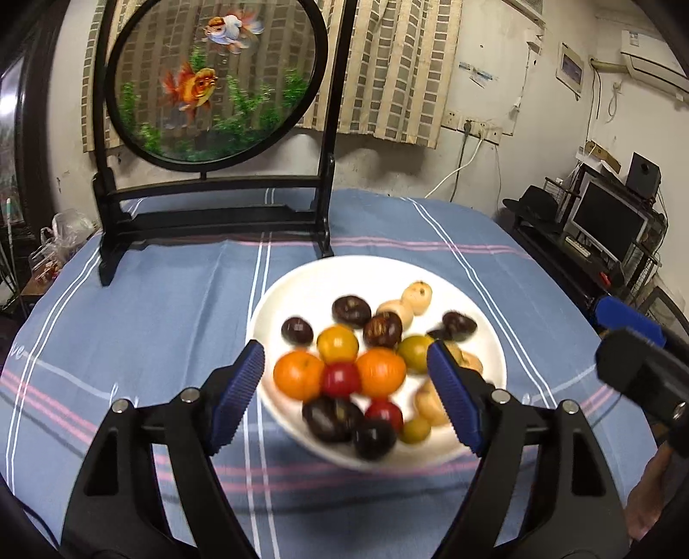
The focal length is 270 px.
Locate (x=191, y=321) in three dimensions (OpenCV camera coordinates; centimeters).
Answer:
(-16.4, 5.3, 24.8)

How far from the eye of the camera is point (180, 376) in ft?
0.646

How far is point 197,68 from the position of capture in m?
0.211

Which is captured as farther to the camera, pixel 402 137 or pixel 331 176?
pixel 402 137

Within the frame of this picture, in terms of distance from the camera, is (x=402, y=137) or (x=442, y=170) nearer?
(x=402, y=137)

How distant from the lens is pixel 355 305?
275 mm

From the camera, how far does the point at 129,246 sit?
33.2 cm

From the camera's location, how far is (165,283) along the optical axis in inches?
11.19

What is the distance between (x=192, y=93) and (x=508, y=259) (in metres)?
0.565

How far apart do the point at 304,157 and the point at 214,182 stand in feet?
2.282

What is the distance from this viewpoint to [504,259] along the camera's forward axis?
0.422 m

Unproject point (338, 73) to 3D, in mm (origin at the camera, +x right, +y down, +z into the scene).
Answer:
(-8, -247, 261)

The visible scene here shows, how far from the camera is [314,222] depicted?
38.3 centimetres

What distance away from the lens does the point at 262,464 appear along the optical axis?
0.155 metres

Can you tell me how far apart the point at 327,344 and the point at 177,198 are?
0.462 meters

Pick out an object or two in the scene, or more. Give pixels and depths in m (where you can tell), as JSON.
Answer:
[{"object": "round goldfish screen", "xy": [211, 81], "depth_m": 0.230}, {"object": "monitor", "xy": [609, 224]}]

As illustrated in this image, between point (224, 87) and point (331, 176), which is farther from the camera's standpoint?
point (331, 176)

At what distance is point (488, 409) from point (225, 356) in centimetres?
22.9
